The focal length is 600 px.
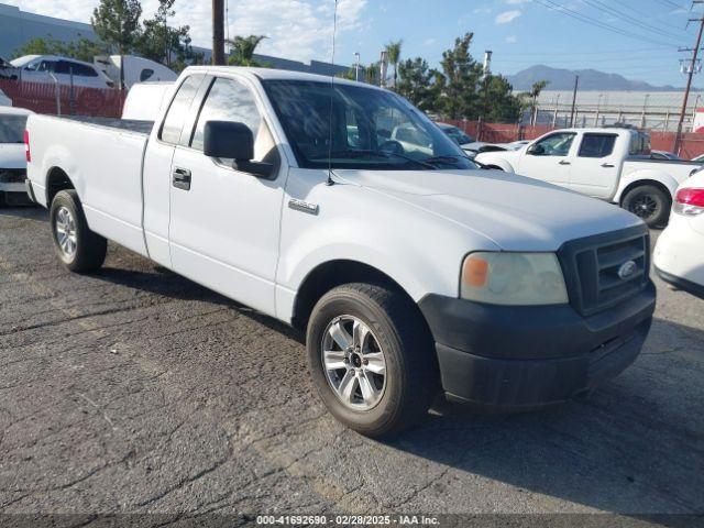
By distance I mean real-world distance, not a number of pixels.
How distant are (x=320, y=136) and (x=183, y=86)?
4.67 ft

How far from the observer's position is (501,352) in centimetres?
267

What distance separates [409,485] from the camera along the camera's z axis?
111 inches

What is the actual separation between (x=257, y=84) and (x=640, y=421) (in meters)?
3.16

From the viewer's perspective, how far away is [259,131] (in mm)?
3793

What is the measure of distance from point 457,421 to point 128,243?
3019 mm

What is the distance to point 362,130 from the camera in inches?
160

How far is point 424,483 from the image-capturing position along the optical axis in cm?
286

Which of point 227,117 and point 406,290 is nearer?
point 406,290

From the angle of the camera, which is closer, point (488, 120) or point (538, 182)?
point (538, 182)

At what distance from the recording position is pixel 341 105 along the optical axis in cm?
414

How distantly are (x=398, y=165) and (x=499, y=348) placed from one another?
159cm

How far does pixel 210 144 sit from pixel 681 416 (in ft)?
10.6

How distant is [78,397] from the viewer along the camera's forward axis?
11.3ft

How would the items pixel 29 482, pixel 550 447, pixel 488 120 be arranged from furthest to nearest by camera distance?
pixel 488 120 → pixel 550 447 → pixel 29 482

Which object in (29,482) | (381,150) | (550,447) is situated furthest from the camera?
(381,150)

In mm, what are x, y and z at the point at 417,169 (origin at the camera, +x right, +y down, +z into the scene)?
(418, -601, 3844)

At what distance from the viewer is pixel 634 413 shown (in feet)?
12.0

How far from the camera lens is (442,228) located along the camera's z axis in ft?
9.22

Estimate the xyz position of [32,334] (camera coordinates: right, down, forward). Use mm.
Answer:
(-2277, 506, 4285)

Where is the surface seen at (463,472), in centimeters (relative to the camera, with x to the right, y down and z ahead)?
(55, 103, 297)

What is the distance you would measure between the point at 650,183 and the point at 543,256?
9.61 m

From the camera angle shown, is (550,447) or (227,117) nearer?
(550,447)
